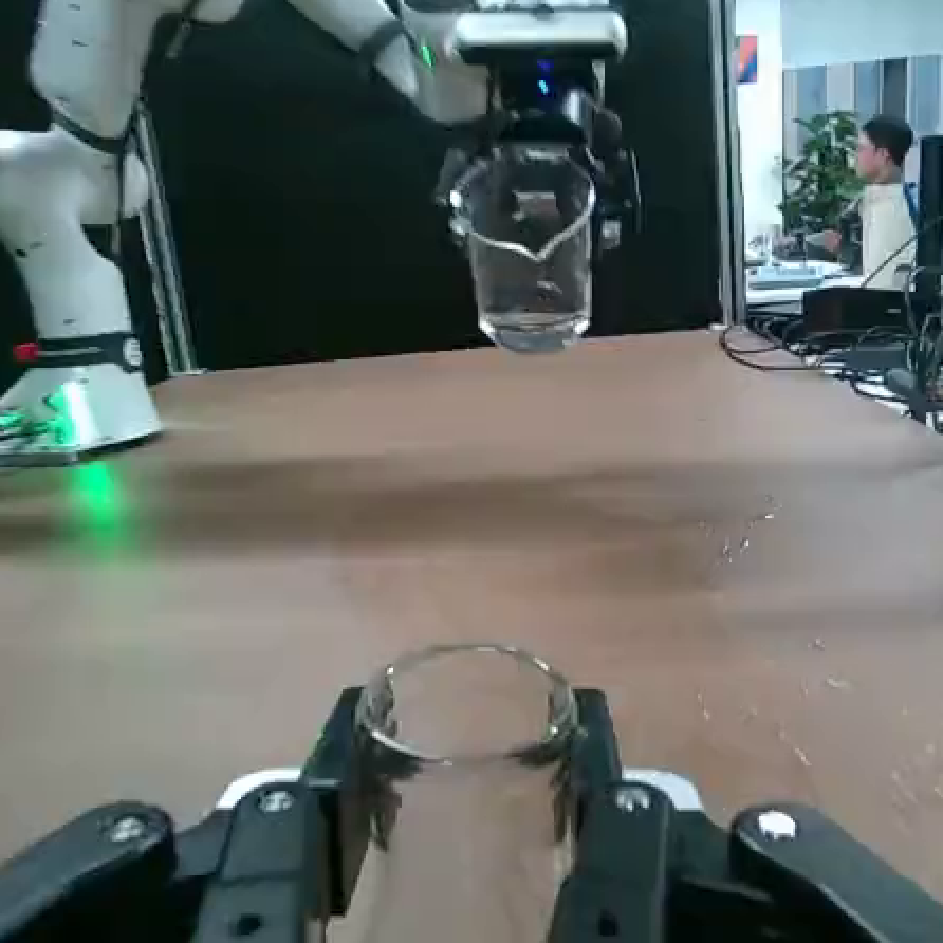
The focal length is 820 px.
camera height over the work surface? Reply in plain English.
It's 23.1 cm up.
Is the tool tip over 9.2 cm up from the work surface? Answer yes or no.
yes
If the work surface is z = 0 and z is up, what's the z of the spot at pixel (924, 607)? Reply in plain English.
Its height is 0.0 cm.
